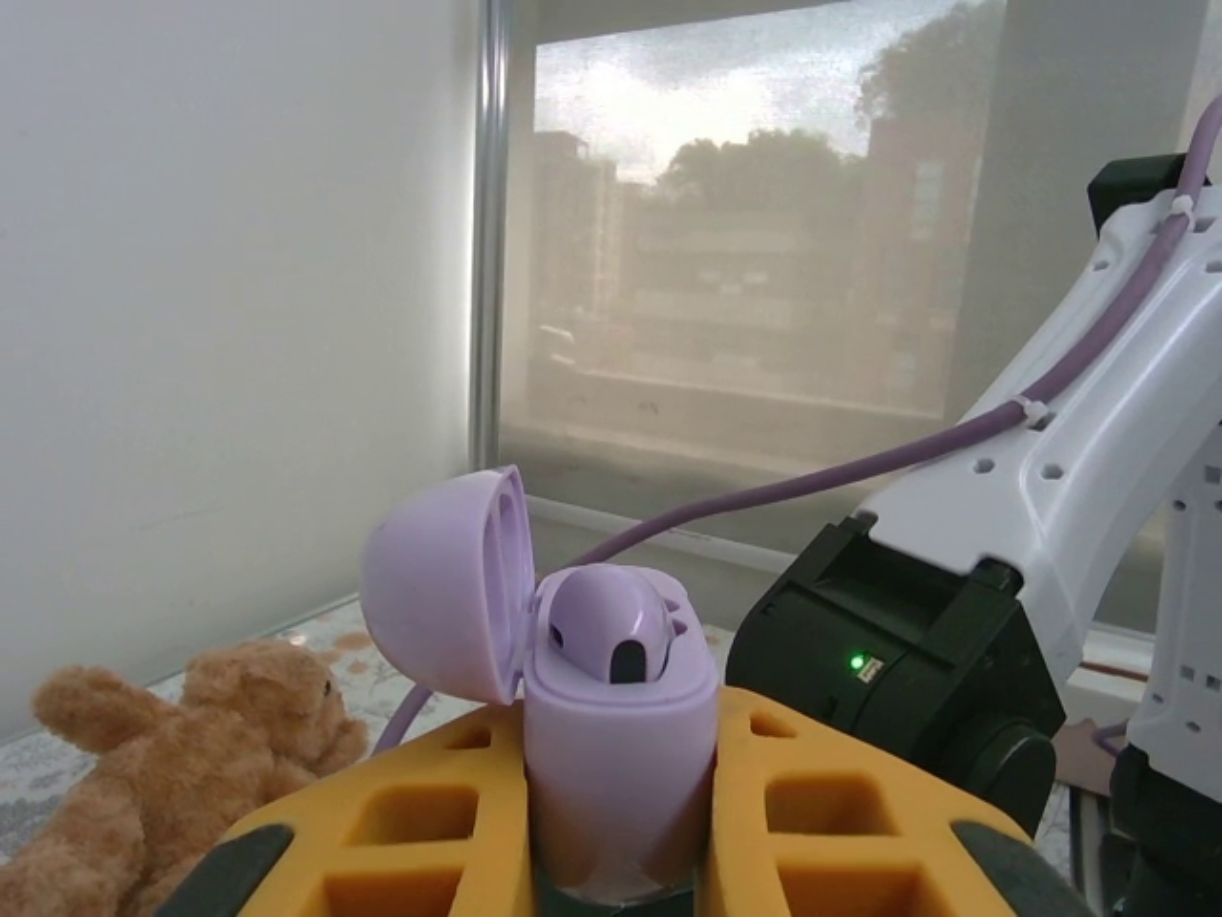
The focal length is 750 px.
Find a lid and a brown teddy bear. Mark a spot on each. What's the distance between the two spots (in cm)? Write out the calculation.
Lid: pixel (447, 564), depth ≈ 7.4 cm
Brown teddy bear: pixel (260, 726), depth ≈ 49.9 cm
Difference across the image ≈ 27.2 cm
Depth difference = 49.9 − 7.4 = 42.5 cm
Total distance = √(difference across the image² + depth difference²) = √(27.2² + 42.5²) = 50.5 cm
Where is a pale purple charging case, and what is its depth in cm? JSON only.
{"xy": [461, 619], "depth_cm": 7.3}
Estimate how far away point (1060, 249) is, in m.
0.719
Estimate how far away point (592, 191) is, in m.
0.953
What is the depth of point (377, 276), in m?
0.876
